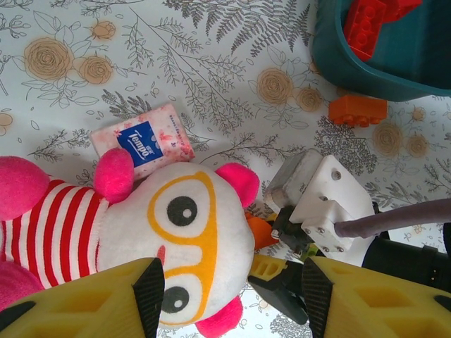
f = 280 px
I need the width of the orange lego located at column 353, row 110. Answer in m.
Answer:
0.03m
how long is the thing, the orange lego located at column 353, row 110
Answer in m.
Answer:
0.06m
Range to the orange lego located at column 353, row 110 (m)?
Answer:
0.27m
